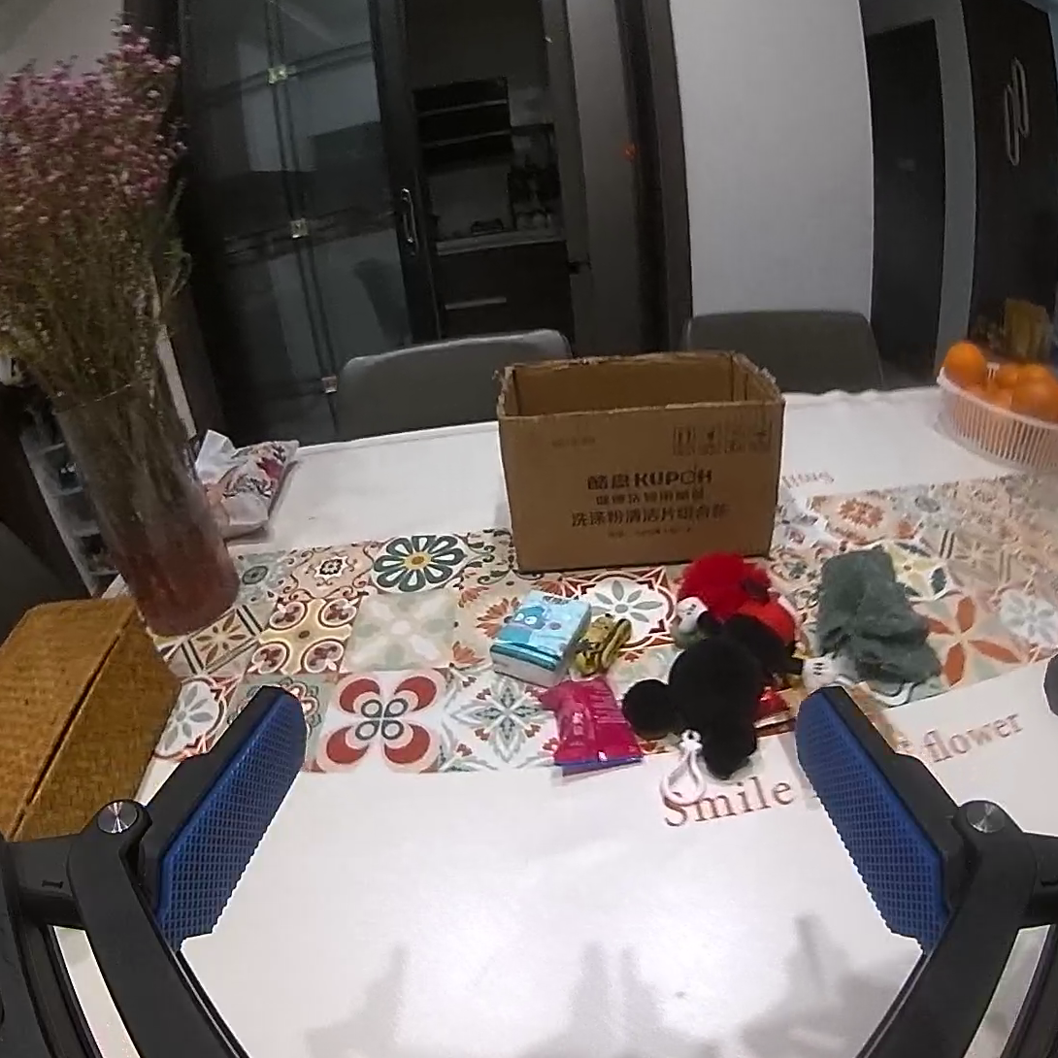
Q1. The pink packet — depth? In cm, please. Answer in JSON.
A1. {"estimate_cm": 35.8}

Q2. Give your best guess for how wide the cardboard box @ 630,460 is. In cm, please. Answer in JSON.
A2. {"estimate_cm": 22.8}

Q3. How far back from the lens is the cardboard box @ 630,460? In cm, please. Answer in JSON.
A3. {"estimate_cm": 47.2}

